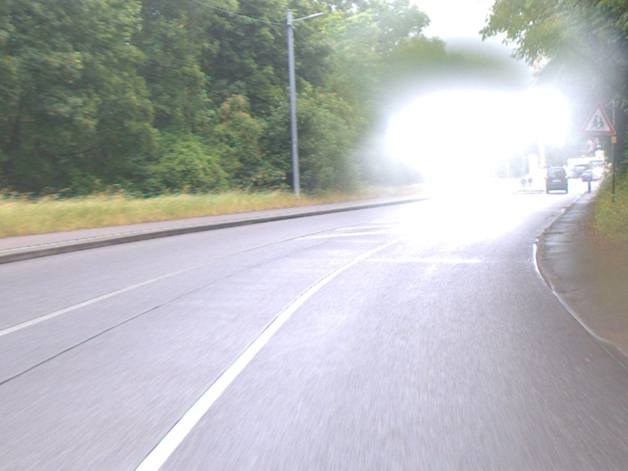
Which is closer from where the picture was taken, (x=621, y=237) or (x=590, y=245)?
(x=621, y=237)

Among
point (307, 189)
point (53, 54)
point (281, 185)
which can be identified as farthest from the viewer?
point (307, 189)

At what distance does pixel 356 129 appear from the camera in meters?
65.7

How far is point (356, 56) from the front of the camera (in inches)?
2701

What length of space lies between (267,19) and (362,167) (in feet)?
56.8

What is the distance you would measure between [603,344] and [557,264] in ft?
24.5

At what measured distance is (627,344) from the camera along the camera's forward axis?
9350 millimetres

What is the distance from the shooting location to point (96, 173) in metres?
41.5

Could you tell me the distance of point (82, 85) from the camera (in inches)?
1602

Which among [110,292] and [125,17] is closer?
[110,292]

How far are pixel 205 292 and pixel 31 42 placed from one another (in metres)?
22.7

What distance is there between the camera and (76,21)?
3771 cm

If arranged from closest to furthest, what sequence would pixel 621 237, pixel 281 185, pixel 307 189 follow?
pixel 621 237
pixel 281 185
pixel 307 189

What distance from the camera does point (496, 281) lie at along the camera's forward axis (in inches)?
623

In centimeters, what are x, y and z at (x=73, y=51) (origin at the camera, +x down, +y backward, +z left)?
(-602, -3528, 824)

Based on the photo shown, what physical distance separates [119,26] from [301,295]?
27440mm

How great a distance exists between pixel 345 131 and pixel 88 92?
25093 mm

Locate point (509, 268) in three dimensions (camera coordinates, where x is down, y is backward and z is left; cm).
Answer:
(55, -1810, -346)

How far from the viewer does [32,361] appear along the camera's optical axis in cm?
872

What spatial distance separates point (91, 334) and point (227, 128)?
125ft

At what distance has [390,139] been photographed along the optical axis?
68.9 metres

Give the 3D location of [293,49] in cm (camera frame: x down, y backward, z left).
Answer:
(-868, -4974, 98)

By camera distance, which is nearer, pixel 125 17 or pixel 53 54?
pixel 53 54
